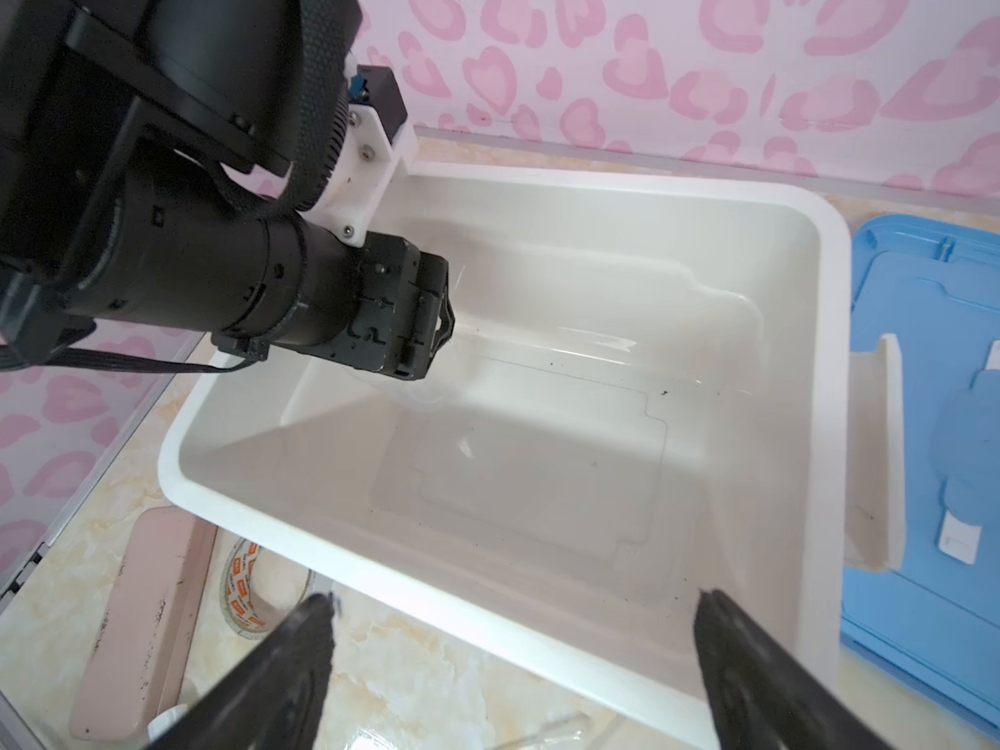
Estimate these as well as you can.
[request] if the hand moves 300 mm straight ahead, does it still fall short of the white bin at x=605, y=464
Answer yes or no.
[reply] no
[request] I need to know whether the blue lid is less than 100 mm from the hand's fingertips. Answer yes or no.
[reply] no
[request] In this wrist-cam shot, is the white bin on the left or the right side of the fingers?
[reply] right
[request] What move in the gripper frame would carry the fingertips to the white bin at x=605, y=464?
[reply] right: 80 mm, down: 129 mm, forward: 216 mm
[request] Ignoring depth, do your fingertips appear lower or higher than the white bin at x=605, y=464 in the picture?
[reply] lower
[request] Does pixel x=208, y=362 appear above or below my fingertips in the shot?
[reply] above
